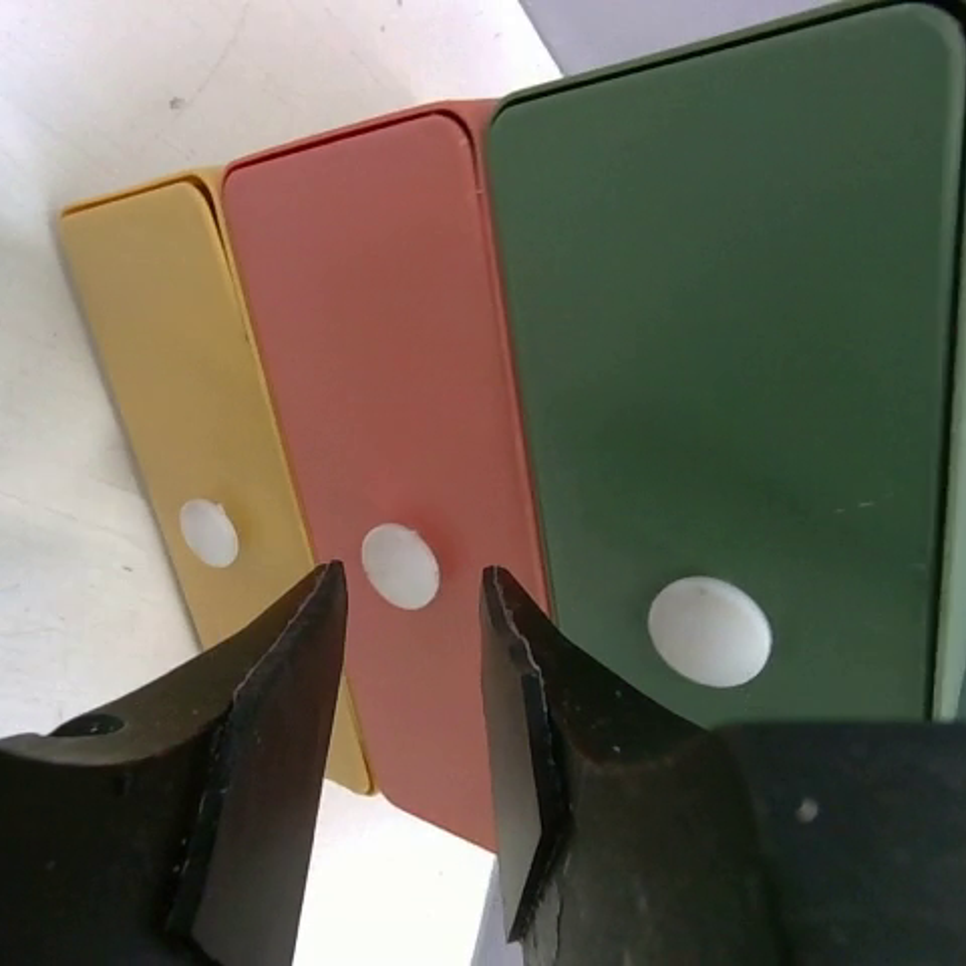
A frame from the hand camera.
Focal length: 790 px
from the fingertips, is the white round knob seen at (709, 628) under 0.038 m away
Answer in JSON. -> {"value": false}
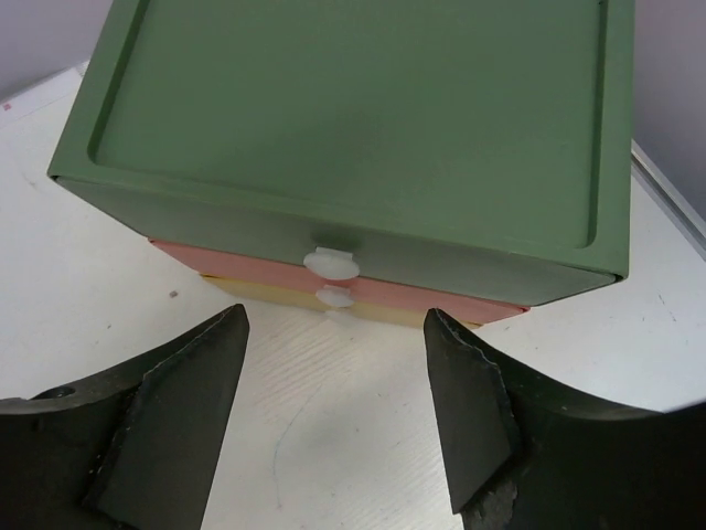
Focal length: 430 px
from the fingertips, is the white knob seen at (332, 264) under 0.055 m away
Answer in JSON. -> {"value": true}
